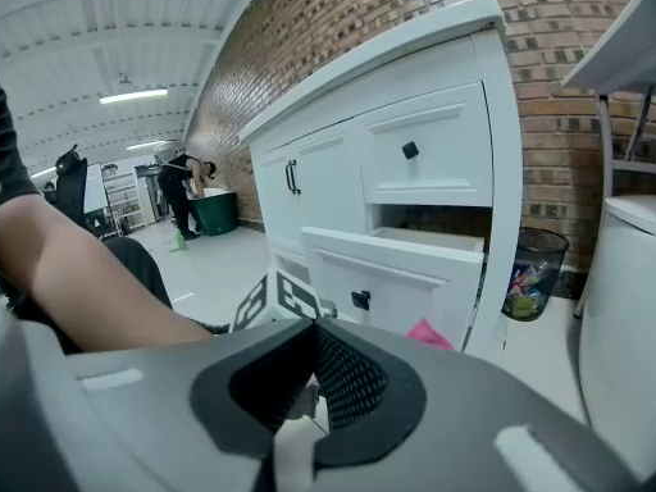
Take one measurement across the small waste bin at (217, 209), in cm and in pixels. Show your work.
Actual size: about 51.1 cm
Edges: (198, 217), (236, 204)
Size in the image = sqrt((236 - 198)^2 + (217 - 204)^2) = 40 px
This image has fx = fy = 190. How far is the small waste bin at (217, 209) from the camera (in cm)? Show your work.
Depth = focal length * actual size / size in the image = 190 * 51.1 / 40 = 242.7 cm
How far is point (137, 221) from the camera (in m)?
4.047
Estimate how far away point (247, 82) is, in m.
1.552
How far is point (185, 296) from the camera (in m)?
1.031
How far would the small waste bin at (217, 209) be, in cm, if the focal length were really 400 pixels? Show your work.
Depth = focal length * actual size / size in the image = 400 * 51.1 / 40 = 511.0 cm
